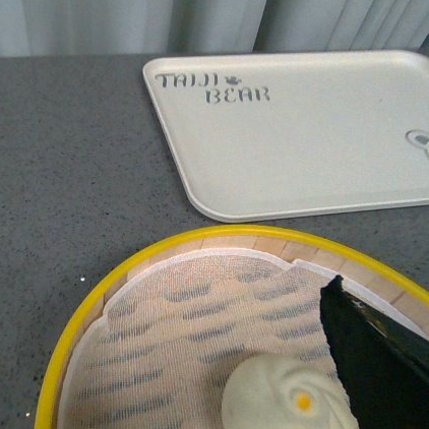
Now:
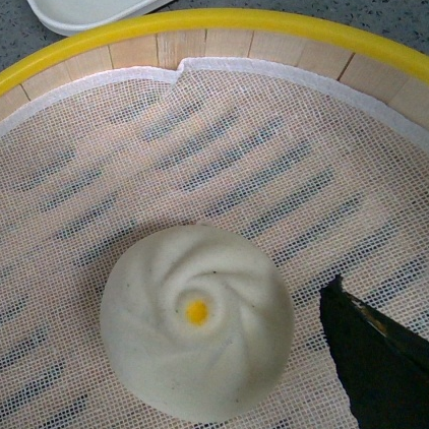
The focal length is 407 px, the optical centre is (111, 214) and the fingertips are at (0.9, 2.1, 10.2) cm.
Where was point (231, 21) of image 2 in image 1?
[334, 249]
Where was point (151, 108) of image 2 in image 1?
[265, 280]
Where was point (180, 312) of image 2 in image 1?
[293, 399]
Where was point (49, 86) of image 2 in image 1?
[214, 246]
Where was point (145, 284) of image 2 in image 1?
[268, 378]
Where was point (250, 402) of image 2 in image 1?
out of view
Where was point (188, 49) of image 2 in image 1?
[302, 254]
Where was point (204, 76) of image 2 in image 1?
[305, 273]
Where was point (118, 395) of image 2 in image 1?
out of view
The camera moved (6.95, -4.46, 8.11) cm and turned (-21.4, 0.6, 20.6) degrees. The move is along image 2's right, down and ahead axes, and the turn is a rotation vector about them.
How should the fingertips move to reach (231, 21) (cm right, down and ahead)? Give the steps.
Match in image 1: (334, 249)
Lens distortion: small
With the camera's turn undone = (334, 249) rotated by (21.4, -0.6, -20.6) degrees = (315, 9)
Parallax in x = 315 - 231 = 84 px
Pixels from centre = 315 - 111 = 204 px
Depth = (focal length × move right - pixels from centre × move ahead) / parallax = (407 × 6.95 - 204 × 8.11) / 84 = (2828.65 - 1654.44) / 84 = 1174.21 / 84 = 14.0 cm
Right of the camera = (x - centre x) × depth / focal length = (231 - 111) × 14.0 / 407 = 4.1 cm
Down from the camera = (y - centre y) × depth / focal length = (21 - 214) × 14.0 / 407 = -6.6 cm
From the fingertips = (right, down, depth) - fingertips = (4.1, -6.6, 14.0) - (0.9, 2.1, 10.2) = (3.2, -8.7, 3.8) cm
Between the fingers? no
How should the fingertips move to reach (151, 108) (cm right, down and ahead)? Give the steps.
Match in image 1: (265, 280)
Lens distortion: small
With the camera's turn undone = (265, 280) rotated by (21.4, -0.6, -20.6) degrees = (251, 69)
Parallax in x = 251 - 151 = 100 px
Pixels from centre = 251 - 111 = 140 px
Depth = (focal length × move right - pixels from centre × move ahead) / parallax = (407 × 6.95 - 140 × 8.11) / 100 = (2828.65 - 1135.4) / 100 = 1693.25 / 100 = 16.9 cm
Right of the camera = (x - centre x) × depth / focal length = (151 - 111) × 16.9 / 407 = 1.7 cm
Down from the camera = (y - centre y) × depth / focal length = (108 - 214) × 16.9 / 407 = -4.4 cm
From the fingertips = (right, down, depth) - fingertips = (1.7, -4.4, 16.9) - (0.9, 2.1, 10.2) = (0.8, -6.5, 6.7) cm
Between the fingers? no
